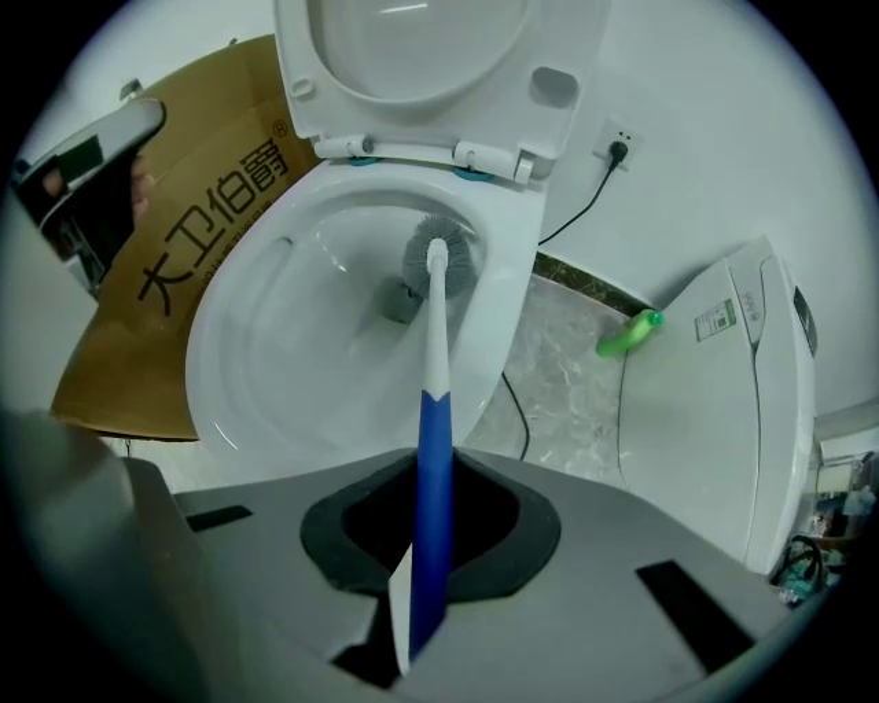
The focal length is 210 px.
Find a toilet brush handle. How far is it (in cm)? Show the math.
Position in the image: (433, 412)
Edge pixels: (418, 449), (453, 450)
Size in pixels = sqrt((453 - 418)^2 + (450 - 449)^2) = 35 px
Actual size: about 1.7 cm
Depth = focal length * actual size / size in pixels = 210 * 1.7 / 35 = 10.2 cm
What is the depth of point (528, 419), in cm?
47.9
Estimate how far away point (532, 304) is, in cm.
59.1
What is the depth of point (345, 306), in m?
0.315
